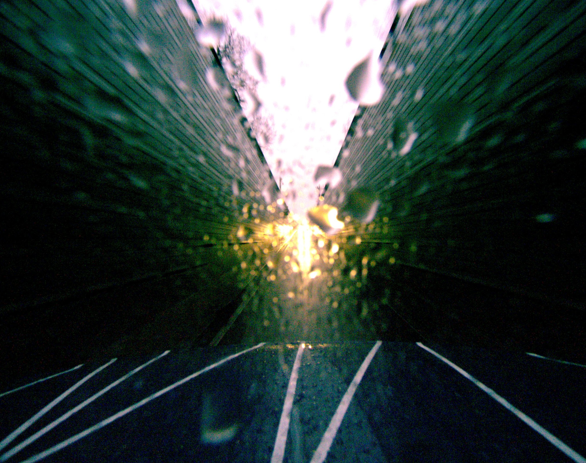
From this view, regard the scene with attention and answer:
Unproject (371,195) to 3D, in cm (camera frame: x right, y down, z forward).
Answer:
(267, -123, 752)

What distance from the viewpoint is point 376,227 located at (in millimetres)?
7044

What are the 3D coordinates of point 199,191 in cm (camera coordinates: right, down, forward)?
(-227, -98, 562)

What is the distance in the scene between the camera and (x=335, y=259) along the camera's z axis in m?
10.2

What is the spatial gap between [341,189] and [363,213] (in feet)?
17.4

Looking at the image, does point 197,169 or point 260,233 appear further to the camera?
point 260,233

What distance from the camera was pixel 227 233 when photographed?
25.3ft

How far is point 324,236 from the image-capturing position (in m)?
25.0

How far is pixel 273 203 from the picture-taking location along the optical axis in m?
18.8

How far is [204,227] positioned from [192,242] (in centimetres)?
67

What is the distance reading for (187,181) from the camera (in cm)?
504

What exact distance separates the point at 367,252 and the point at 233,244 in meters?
4.90

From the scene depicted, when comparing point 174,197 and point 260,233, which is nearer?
point 174,197

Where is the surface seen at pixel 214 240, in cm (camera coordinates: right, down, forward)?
(-223, 24, 654)

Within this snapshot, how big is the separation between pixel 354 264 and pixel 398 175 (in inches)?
182

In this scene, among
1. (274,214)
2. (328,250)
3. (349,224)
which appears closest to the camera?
(349,224)

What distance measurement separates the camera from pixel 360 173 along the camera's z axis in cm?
892

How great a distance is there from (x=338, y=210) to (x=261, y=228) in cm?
531

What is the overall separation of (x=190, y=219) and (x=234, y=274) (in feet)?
11.0

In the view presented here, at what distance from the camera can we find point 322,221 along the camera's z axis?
93.7 feet

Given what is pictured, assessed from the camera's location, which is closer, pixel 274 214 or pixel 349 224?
pixel 349 224

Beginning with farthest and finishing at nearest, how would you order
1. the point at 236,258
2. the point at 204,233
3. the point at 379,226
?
1. the point at 236,258
2. the point at 379,226
3. the point at 204,233

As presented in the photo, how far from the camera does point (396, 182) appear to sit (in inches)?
217
